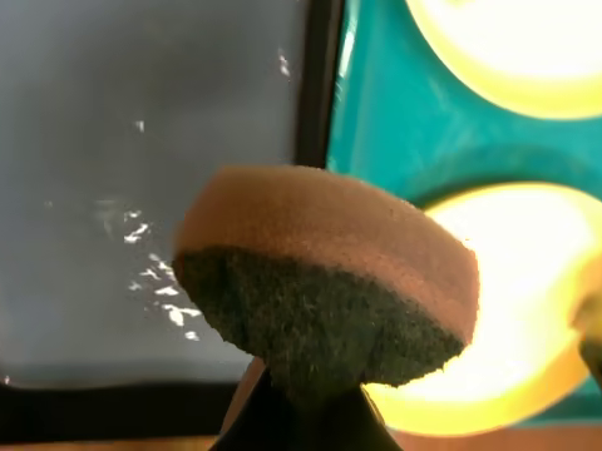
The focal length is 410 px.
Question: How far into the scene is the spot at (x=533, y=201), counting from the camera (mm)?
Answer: ~224 millimeters

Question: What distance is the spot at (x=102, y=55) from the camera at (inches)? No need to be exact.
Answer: ~7 inches

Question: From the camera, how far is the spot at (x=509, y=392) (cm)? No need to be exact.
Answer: ~29 centimeters

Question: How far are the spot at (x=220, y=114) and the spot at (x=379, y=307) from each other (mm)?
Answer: ~149 millimeters

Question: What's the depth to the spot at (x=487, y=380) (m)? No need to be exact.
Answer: ~0.28 meters

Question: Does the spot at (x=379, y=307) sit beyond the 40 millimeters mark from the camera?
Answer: yes

